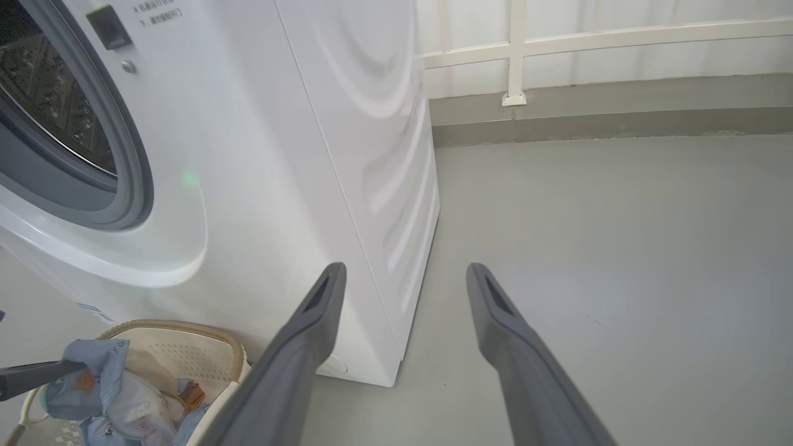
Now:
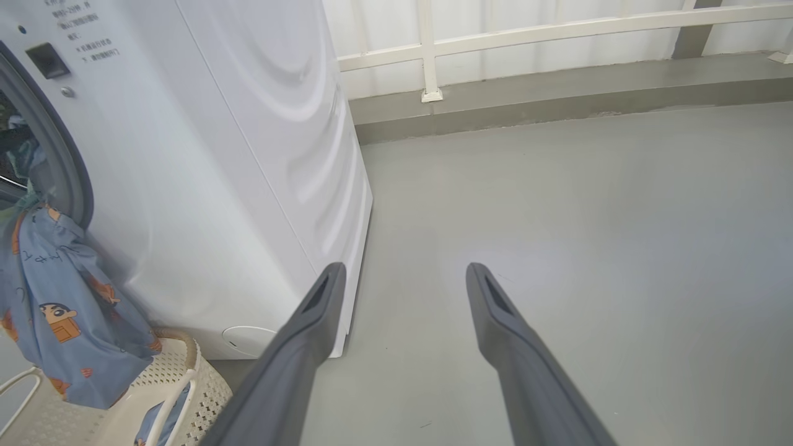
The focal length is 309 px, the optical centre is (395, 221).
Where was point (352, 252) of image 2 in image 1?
[415, 268]
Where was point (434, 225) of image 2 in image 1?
[508, 245]
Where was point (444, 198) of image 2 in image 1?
[521, 216]
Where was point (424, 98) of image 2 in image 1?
[504, 101]
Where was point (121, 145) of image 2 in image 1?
[182, 132]
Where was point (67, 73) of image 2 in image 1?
[128, 43]
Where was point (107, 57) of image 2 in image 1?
[168, 20]
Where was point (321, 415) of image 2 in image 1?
out of view
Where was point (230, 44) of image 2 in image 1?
[316, 18]
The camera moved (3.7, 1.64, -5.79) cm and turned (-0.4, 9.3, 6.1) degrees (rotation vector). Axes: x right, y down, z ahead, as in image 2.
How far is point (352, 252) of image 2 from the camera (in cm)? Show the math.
Same point in image 1: (415, 268)
Lens distortion: small
With the camera's turn undone = (415, 268) rotated by (0.4, -9.3, -6.1) degrees = (370, 266)
Shift in x = 370 - 352 = 18 px
Pixels from centre = 370 - 395 = -25 px
Depth = (focal length * move right - pixels from centre * move ahead) / shift = (309 * 3.7 - (-25) * (-5.79)) / 18 = (1143.3 - 144.75) / 18 = 998.55 / 18 = 55.5 cm
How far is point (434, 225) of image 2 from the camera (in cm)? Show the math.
Same point in image 1: (508, 245)
Lens distortion: small
With the camera's turn undone = (508, 245) rotated by (0.4, -9.3, -6.1) degrees = (456, 233)
Shift in x = 456 - 434 = 22 px
Pixels from centre = 456 - 395 = 61 px
Depth = (focal length * move right - pixels from centre * move ahead) / shift = (309 * 3.7 - 61 * (-5.79)) / 22 = (1143.3 - (-353.19)) / 22 = 1496.49 / 22 = 68.0 cm
